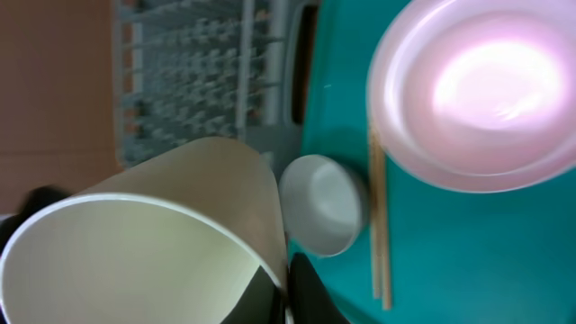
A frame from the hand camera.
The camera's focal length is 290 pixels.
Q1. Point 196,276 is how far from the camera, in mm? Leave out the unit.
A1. 118

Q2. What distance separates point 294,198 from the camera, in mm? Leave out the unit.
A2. 388

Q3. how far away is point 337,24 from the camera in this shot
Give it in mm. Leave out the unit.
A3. 356

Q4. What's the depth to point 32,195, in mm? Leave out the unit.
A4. 194

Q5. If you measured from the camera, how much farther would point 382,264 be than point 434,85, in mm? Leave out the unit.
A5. 57

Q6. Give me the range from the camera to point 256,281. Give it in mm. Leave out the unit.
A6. 72

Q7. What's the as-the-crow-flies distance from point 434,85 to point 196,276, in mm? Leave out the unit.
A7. 269

